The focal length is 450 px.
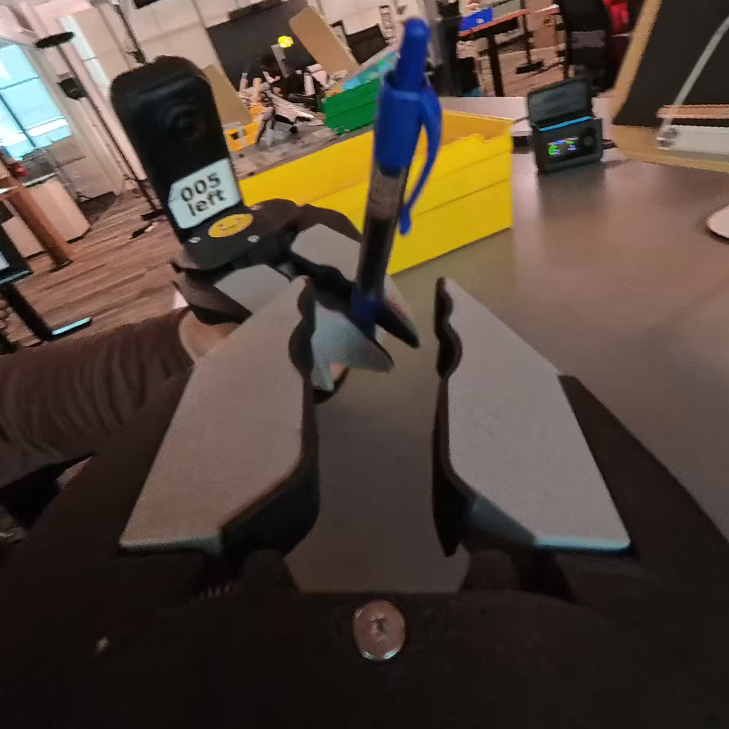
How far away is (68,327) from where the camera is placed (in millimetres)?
2944

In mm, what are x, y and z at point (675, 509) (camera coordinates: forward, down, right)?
(68, 21, 47)

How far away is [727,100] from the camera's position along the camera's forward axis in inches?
9.52

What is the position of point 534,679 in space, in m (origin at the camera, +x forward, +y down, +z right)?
(0.049, 0.032, 0.018)

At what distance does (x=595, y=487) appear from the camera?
72 millimetres

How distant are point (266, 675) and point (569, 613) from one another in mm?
34

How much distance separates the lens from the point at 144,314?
2.758 metres

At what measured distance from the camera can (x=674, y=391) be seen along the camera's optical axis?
0.766ft

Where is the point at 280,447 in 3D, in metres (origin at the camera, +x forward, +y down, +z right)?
(0.079, 0.013, -0.014)

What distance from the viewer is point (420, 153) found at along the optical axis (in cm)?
55.6

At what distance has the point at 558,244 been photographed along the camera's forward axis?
1.269ft

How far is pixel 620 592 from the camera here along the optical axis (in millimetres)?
59

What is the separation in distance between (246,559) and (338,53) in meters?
1.680

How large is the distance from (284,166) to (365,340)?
459mm

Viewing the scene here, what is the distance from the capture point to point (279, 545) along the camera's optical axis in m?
0.075
